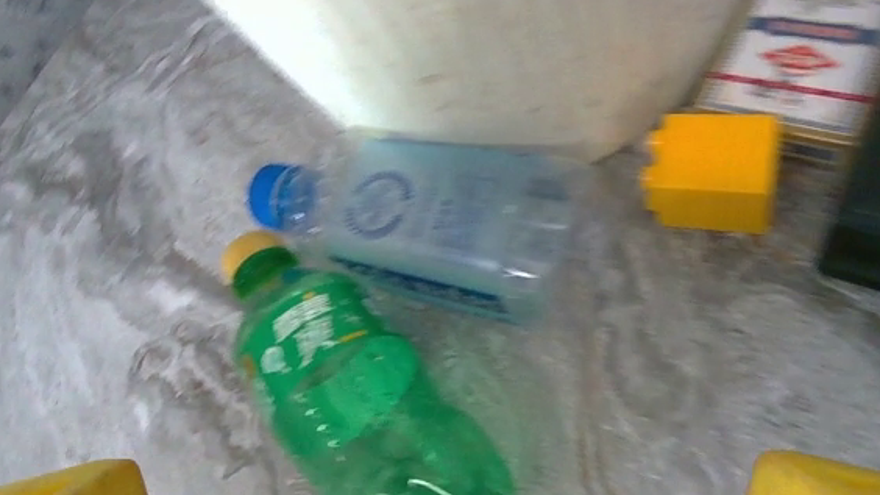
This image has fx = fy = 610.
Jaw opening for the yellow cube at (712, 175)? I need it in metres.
To fit around the yellow cube at (712, 175), the fingers should spread 0.040 metres.

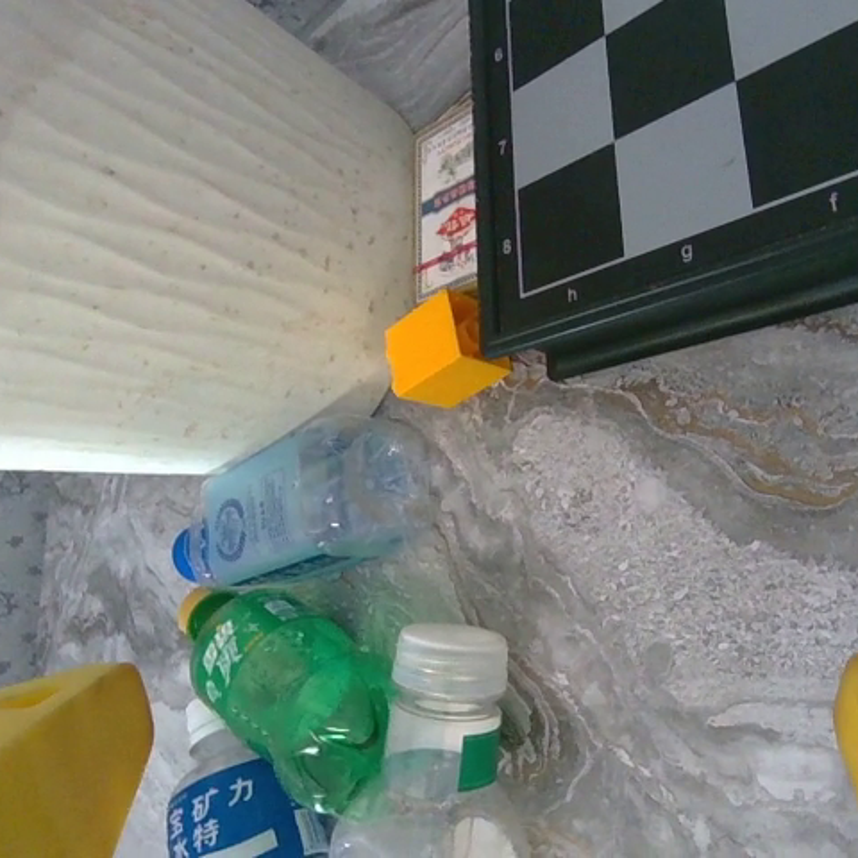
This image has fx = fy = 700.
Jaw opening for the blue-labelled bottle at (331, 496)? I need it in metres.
To fit around the blue-labelled bottle at (331, 496), the fingers should spread 0.060 metres.

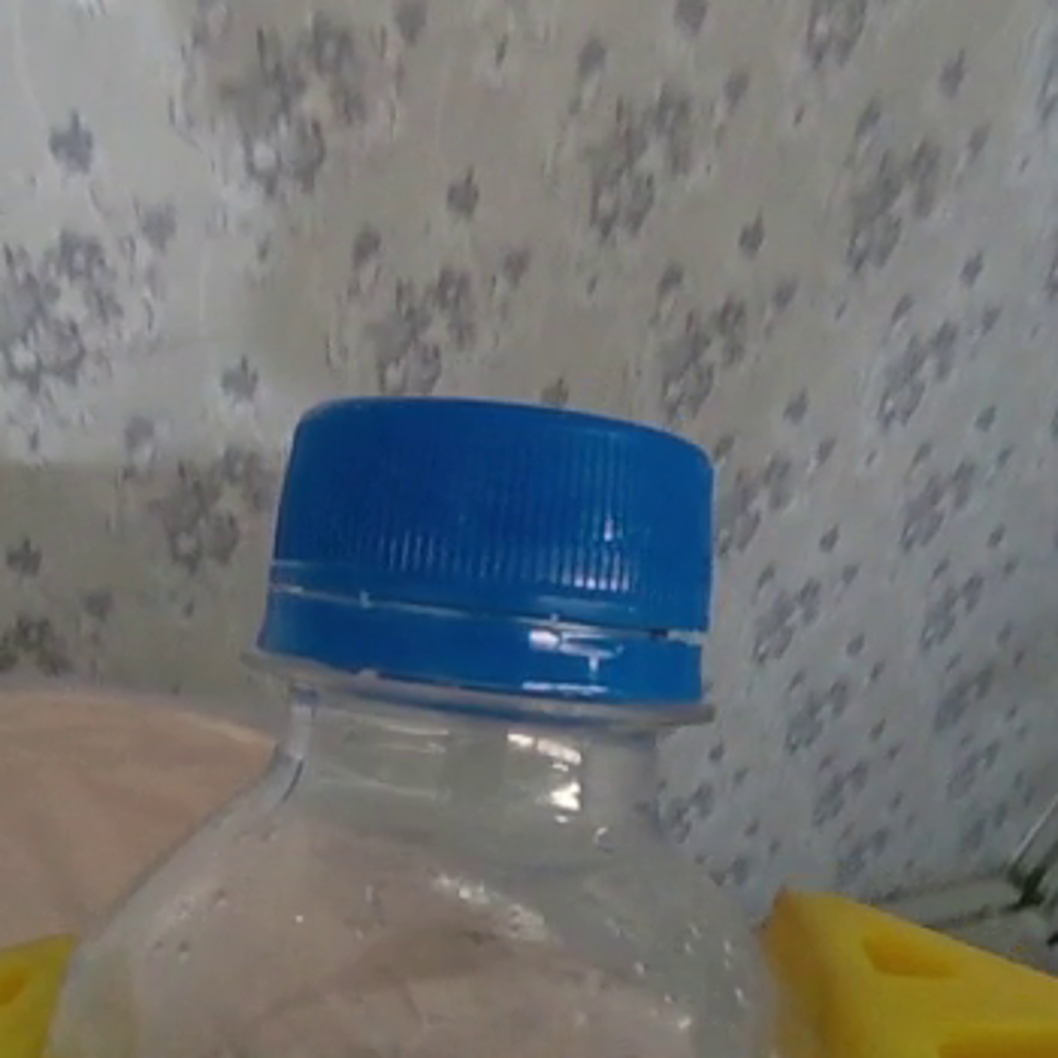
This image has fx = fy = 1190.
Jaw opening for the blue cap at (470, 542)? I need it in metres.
To fit around the blue cap at (470, 542), the fingers should spread 0.018 metres.

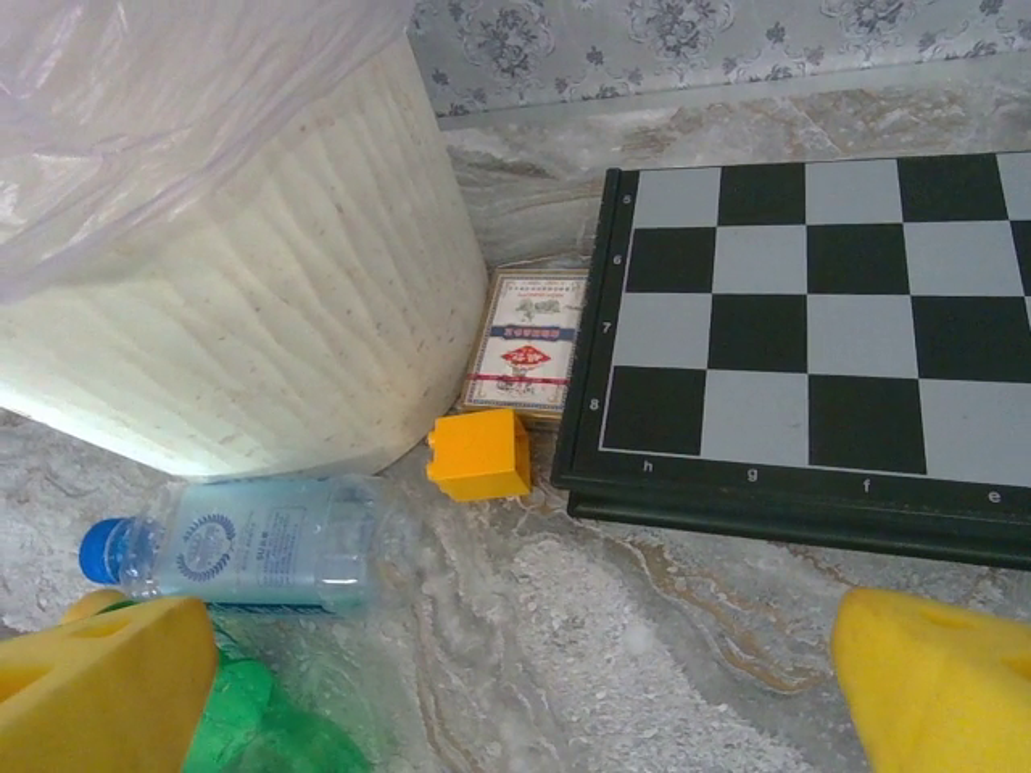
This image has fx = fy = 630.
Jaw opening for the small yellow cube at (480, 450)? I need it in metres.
To fit around the small yellow cube at (480, 450), the fingers should spread 0.044 metres.

